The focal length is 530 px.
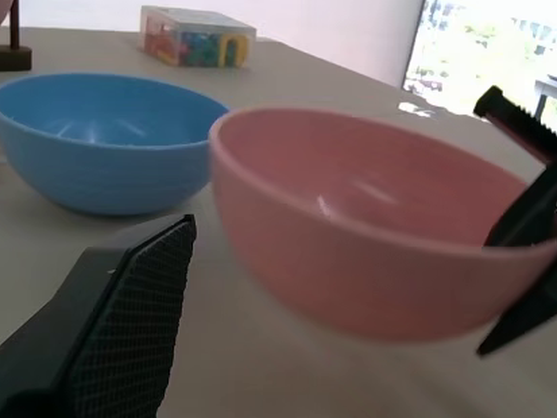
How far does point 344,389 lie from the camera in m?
0.21

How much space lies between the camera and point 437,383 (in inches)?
8.75

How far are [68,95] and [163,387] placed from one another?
30.7 cm

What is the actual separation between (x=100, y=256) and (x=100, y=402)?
0.02 m

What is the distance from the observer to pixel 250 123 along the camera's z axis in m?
0.23

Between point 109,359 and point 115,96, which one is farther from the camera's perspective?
point 115,96

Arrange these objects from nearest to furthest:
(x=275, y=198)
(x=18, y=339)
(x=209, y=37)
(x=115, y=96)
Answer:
(x=18, y=339), (x=275, y=198), (x=115, y=96), (x=209, y=37)

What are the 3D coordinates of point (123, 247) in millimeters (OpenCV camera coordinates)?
(-23, 6, 82)

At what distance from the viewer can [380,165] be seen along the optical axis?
0.26 meters

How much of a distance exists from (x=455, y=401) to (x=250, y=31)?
1.872 feet

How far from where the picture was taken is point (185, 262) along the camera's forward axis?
0.10m

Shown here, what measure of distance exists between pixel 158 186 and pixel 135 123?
4.07 inches

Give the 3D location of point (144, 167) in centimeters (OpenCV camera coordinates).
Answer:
(-6.7, -2.1, 27.5)

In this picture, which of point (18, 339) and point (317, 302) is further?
point (317, 302)

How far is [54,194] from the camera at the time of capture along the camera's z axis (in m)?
0.29

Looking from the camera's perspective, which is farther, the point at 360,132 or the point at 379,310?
the point at 360,132

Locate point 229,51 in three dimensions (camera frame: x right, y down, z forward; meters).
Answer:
(-0.061, -0.202, 0.682)

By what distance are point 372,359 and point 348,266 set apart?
101mm

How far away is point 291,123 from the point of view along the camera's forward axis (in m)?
0.25

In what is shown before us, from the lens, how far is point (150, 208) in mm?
300

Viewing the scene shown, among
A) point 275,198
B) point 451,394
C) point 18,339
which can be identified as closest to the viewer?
point 18,339

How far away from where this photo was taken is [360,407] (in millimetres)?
205
